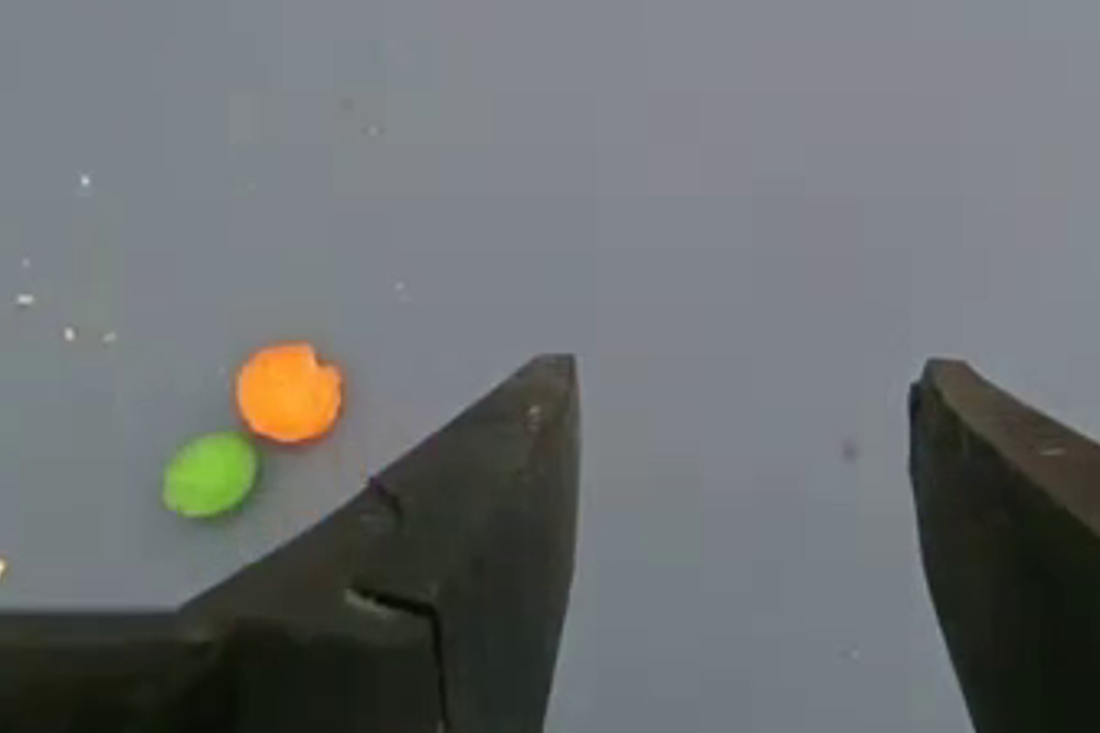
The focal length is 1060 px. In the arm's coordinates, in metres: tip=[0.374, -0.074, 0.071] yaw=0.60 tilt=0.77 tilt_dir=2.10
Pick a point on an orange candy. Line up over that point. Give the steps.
Orange candy: pixel (289, 387)
Going straight down, the gripper lands at: (685, 501)
Offset right in the picture ≈ -0.066 m
Offset up in the picture ≈ 0.016 m
Picture right, in the arm's axes = (cos(yaw), sin(yaw)) = (cos(0.60), sin(0.60)) = (0.825, 0.565)
Picture up, in the arm's axes = (-sin(yaw), cos(yaw)) = (-0.565, 0.825)
Move = offset right × picture right + offset up × picture up = -0.066 × (0.825, 0.565) + 0.016 × (-0.565, 0.825) = (-0.063, -0.024) m
New position = tip + move = (0.374, -0.074) + (-0.063, -0.024) = (0.311, -0.098) m
Length of the move = √((-0.063)² + (-0.024)²) = 0.067 m
Lined up before the move (within 0.02 m)? 0.067 ≥ 0.02, so no
